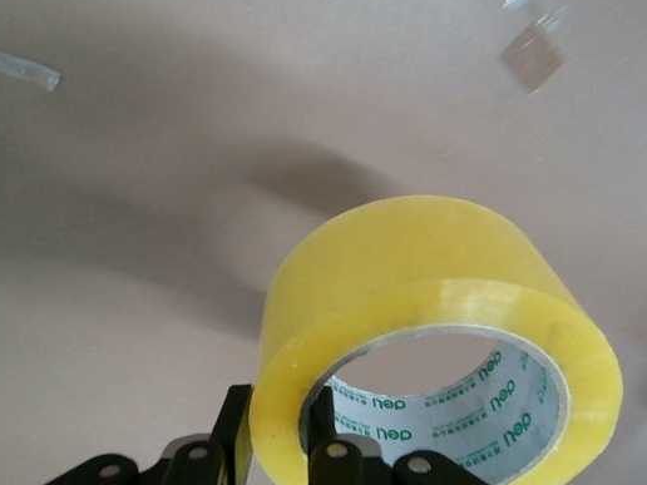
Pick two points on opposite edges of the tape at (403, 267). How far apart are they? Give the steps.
True size ≈ 9.4 cm
Opposite edges: (261, 346), (612, 352)
Size in pixels = √((612 - 261)² + (352 - 346)²) = 351 px
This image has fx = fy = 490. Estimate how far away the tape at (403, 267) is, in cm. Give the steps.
Depth = focal length · true size / size in pixels = 490 · 9.4 / 351 = 13.1 cm
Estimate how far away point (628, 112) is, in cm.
27.5
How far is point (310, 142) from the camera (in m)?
0.255
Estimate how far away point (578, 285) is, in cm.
32.6
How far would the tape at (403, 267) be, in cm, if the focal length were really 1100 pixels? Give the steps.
Depth = focal length · true size / size in pixels = 1100 · 9.4 / 351 = 29.5 cm
